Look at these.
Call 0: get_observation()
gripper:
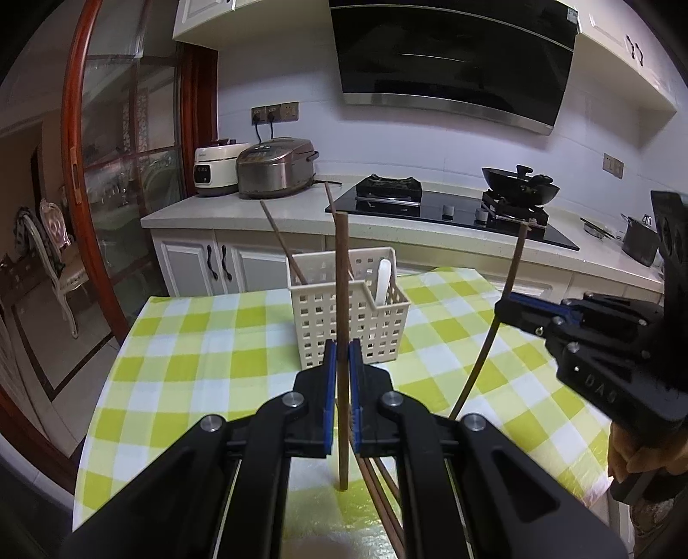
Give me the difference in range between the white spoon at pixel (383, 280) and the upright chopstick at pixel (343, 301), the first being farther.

24.6 centimetres.

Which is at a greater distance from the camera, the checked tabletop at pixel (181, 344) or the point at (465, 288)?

The point at (465, 288).

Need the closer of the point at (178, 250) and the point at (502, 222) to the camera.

The point at (502, 222).

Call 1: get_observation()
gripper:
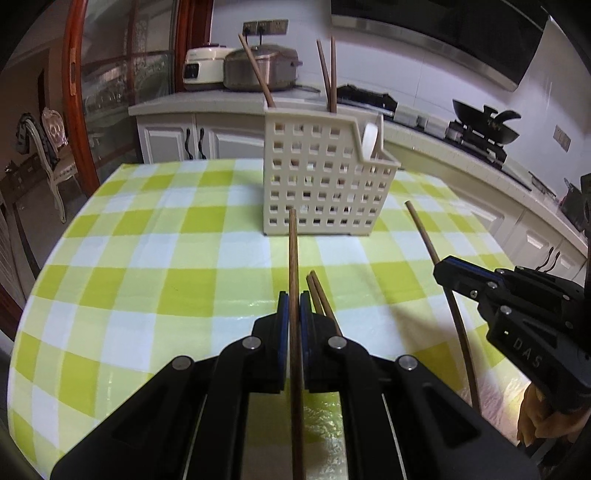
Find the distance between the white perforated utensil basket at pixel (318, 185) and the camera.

22.9 centimetres.

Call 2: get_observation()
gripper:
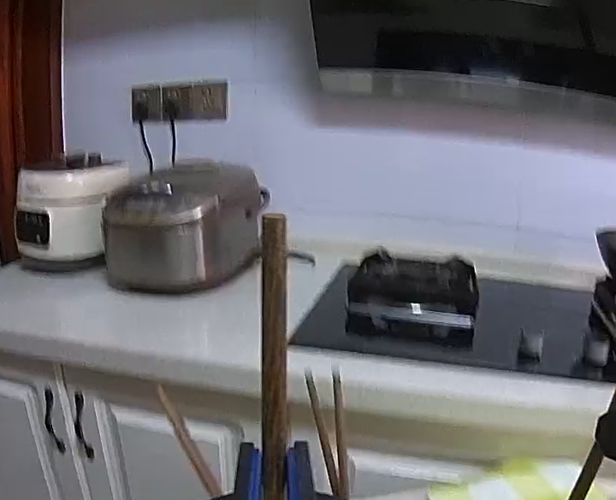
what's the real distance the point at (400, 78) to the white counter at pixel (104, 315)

71.4 centimetres.

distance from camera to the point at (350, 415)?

66.2 centimetres.

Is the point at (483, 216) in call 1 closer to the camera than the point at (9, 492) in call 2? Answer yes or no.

Yes.

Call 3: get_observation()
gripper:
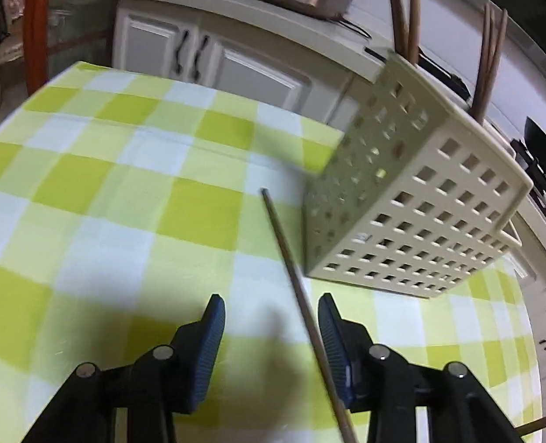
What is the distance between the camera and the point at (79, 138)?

19.6 centimetres.

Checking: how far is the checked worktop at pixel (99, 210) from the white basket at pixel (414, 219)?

20.4 centimetres.

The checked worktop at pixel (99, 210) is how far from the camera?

16.5 centimetres.

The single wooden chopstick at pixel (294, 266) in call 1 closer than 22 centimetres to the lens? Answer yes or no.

Yes.

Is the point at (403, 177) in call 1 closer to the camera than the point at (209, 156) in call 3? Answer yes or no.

No.

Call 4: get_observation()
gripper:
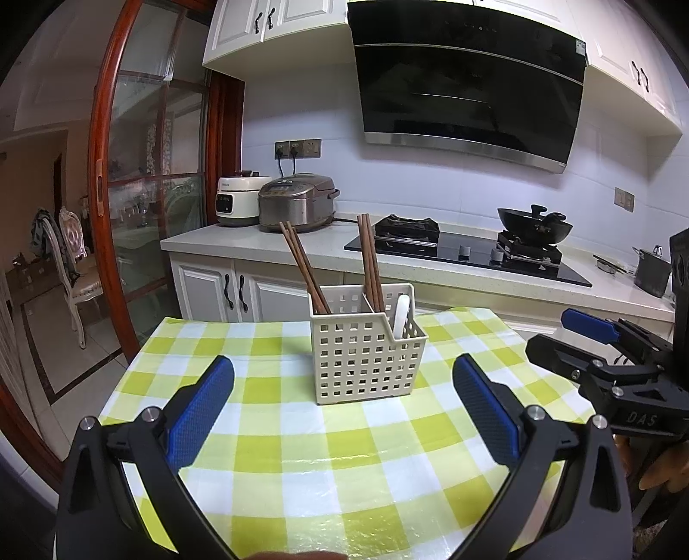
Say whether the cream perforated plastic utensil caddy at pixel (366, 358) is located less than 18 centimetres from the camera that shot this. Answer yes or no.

No.

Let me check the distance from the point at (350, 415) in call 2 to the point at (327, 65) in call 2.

68.9 centimetres.

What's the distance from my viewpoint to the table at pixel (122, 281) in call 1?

19.6 centimetres.

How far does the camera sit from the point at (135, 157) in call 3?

20.5 centimetres.

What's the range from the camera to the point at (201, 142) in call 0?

115.1 centimetres.

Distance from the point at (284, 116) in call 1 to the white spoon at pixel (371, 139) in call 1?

12.9 centimetres.

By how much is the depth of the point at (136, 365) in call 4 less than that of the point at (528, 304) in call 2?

54.8 centimetres.

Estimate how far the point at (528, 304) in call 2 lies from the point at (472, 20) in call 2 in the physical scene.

53.2 centimetres.

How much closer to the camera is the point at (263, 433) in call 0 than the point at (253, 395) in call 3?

6.9 centimetres.

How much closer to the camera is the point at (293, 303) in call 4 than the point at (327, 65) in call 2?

20.7 centimetres.

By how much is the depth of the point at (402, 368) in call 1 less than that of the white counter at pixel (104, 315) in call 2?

76.7 centimetres.

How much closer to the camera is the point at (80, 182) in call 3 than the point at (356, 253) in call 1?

9.6 centimetres.

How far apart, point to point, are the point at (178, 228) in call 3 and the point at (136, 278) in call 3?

4.7 centimetres.

